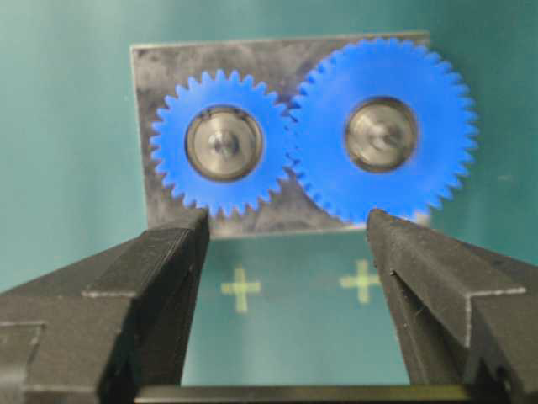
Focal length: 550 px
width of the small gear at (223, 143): 5.9 centimeters
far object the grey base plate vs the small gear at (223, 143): the grey base plate
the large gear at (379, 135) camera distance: 23.3 centimeters
